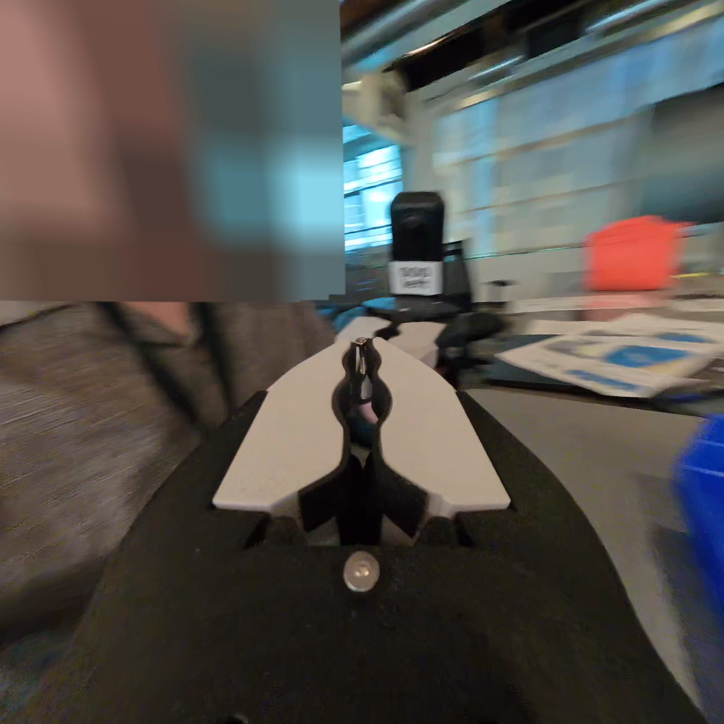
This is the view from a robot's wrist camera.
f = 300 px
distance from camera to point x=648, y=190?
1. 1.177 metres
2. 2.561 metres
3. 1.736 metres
2

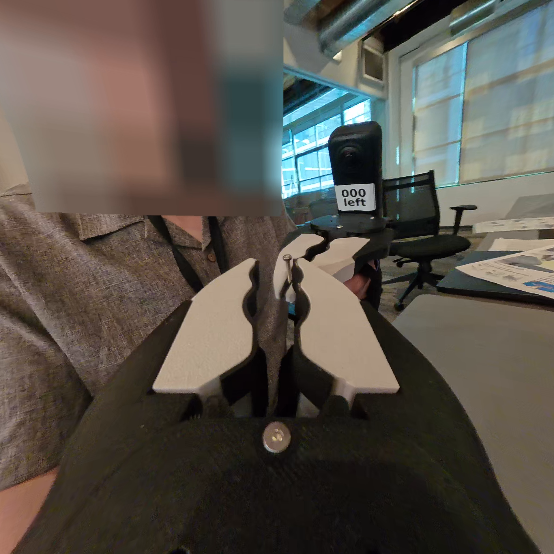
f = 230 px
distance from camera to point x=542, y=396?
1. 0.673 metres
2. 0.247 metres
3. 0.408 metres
2

